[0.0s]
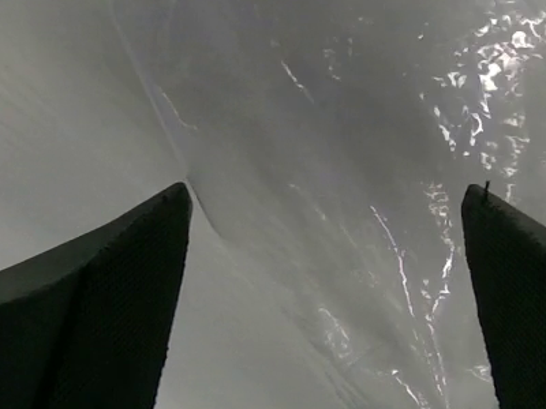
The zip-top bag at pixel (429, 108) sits 186 millimetres from the camera.
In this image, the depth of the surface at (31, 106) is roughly 200 millimetres.
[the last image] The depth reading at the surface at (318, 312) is 229 millimetres.
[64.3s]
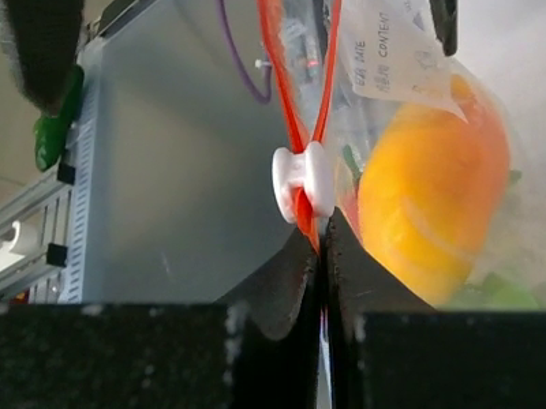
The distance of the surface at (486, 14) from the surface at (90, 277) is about 532 millimetres.
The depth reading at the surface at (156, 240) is 627 millimetres.
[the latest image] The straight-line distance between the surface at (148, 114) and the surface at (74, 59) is 587 millimetres.
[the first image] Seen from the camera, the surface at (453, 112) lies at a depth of 186 millimetres.
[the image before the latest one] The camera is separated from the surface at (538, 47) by 173 millimetres.
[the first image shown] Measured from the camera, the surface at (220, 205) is 210 millimetres away.
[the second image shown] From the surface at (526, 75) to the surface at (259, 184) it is 273 millimetres.
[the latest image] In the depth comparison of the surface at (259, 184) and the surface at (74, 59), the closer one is the surface at (74, 59).
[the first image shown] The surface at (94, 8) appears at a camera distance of 181 millimetres.
